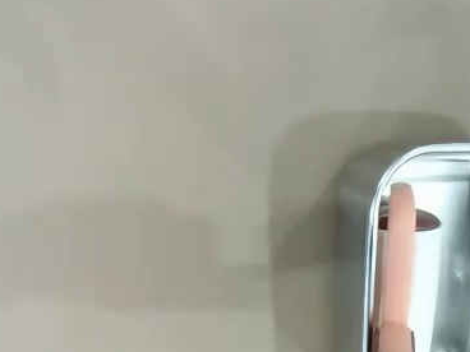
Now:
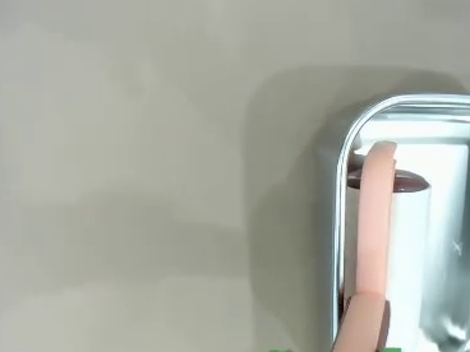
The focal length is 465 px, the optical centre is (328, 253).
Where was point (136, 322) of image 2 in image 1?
out of view
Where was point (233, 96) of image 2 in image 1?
[260, 140]
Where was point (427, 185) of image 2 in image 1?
[439, 223]
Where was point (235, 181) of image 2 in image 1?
[262, 221]
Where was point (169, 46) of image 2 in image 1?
[200, 91]
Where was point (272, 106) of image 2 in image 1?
[296, 150]
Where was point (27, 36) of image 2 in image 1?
[57, 75]
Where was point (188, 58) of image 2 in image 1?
[218, 102]
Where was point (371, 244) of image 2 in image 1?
[397, 280]
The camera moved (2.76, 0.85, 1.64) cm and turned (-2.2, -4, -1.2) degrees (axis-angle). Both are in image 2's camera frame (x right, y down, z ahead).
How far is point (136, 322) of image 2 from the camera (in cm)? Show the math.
Match in image 1: out of view, so can't triangulate
Depth ≈ 22.4 cm
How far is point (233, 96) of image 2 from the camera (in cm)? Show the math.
Match in image 1: (260, 140)
Lens distortion: too large to triangulate
Depth ≈ 20.3 cm
